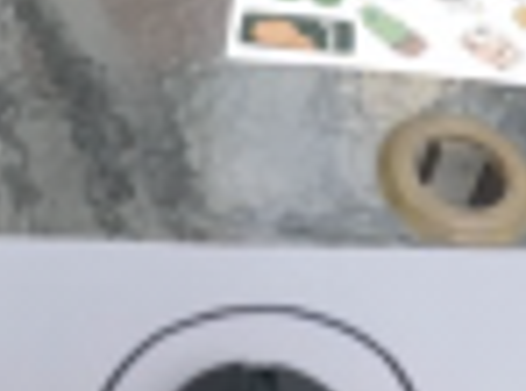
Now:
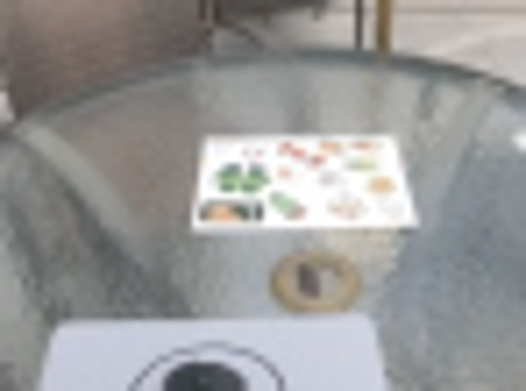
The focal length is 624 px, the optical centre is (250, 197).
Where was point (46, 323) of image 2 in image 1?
out of view
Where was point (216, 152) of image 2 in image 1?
out of view
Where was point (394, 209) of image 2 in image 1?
out of view
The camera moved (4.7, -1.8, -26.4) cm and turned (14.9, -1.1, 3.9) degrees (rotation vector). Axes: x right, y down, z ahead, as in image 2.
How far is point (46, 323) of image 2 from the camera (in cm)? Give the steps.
Match in image 1: out of view, so can't triangulate
Depth by eye ≈ 51.1 cm
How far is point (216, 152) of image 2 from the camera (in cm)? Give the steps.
Match in image 1: out of view, so can't triangulate
Depth by eye ≈ 69.3 cm
